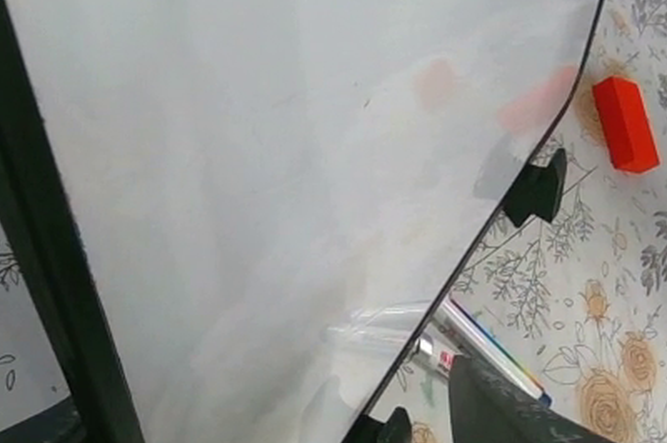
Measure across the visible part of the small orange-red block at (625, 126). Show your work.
Physical size ~ 5.5 cm
Edge pixels: (611, 76), (639, 172)
Size in the image = sqrt((639 - 611)**2 + (172 - 76)**2) = 100 px
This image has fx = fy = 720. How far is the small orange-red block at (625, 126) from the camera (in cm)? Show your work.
Distance from the camera = focal length * physical size / size in the image = 720 * 5.5 / 100 = 39.6 cm
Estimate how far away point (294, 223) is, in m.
0.13
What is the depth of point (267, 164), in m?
0.11
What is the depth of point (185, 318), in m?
0.10
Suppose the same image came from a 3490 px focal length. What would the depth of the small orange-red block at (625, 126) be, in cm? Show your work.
Distance from the camera = focal length * physical size / size in the image = 3490 * 5.5 / 100 = 191.9 cm
